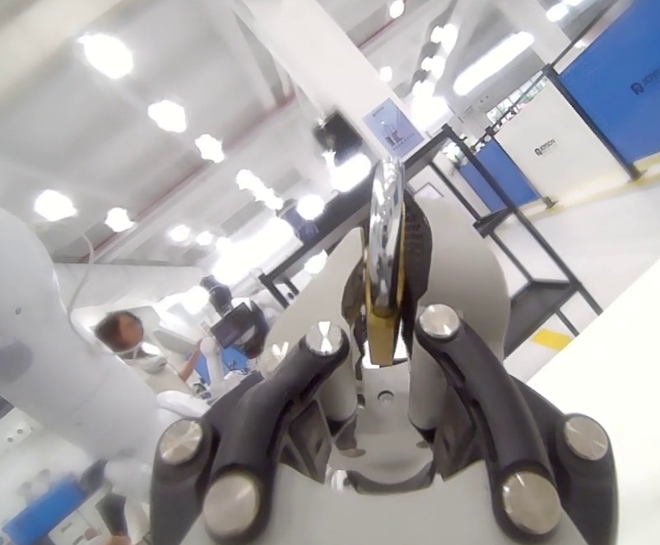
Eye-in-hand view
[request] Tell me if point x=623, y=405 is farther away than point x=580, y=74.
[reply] no
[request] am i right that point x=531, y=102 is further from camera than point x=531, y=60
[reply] no
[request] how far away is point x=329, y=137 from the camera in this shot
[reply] 436 cm
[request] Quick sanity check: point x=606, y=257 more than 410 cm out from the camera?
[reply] no
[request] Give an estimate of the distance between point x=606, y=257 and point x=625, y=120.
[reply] 98 cm
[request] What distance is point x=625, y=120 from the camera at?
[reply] 219 cm
